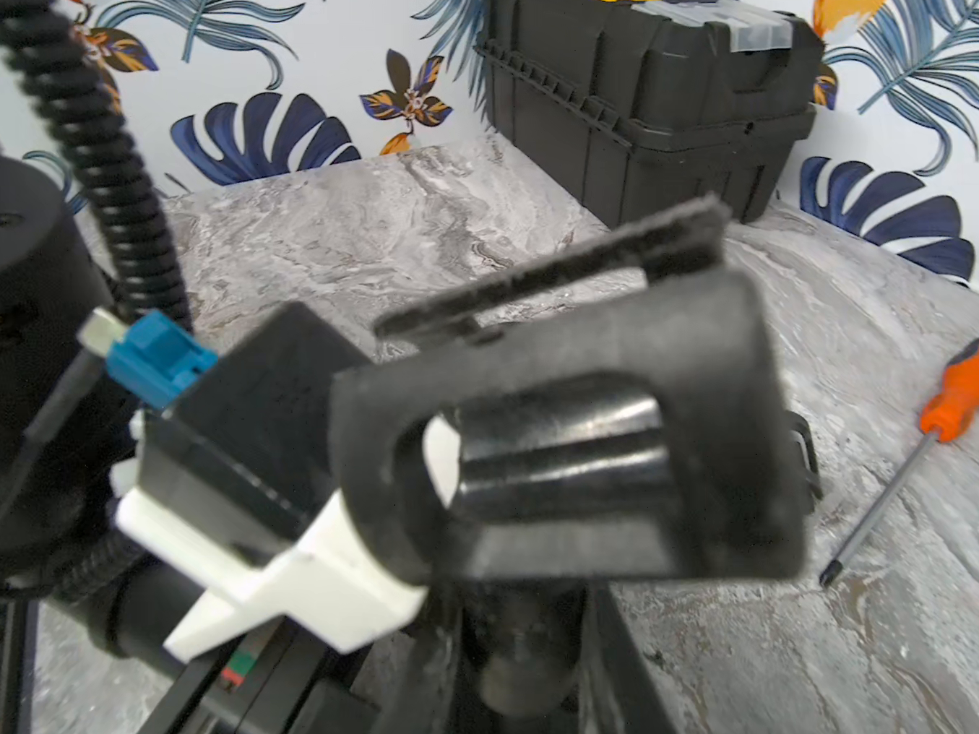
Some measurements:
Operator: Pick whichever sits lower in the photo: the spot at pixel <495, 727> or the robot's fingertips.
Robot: In the photo, the spot at pixel <495, 727> appears lower than the robot's fingertips.
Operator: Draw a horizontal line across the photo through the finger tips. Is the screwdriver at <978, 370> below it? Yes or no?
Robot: No.
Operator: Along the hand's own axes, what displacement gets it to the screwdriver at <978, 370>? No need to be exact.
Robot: Go 0.31 m to the right, 0.08 m down and 0.23 m forward.
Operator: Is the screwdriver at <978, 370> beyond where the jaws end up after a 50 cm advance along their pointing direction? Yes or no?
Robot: No
